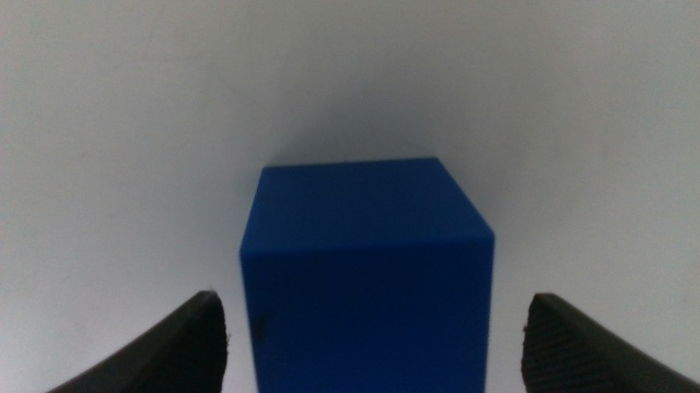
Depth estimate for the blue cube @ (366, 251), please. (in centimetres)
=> 9.3 cm
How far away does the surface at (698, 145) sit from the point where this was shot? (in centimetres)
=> 14.6 cm
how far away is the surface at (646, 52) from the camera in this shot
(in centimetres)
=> 13.6 cm
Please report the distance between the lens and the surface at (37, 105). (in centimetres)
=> 13.2 cm
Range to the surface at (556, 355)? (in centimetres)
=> 10.3 cm
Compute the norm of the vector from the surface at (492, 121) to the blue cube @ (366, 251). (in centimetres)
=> 6.8 cm
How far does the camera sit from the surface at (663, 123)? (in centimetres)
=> 14.3 cm
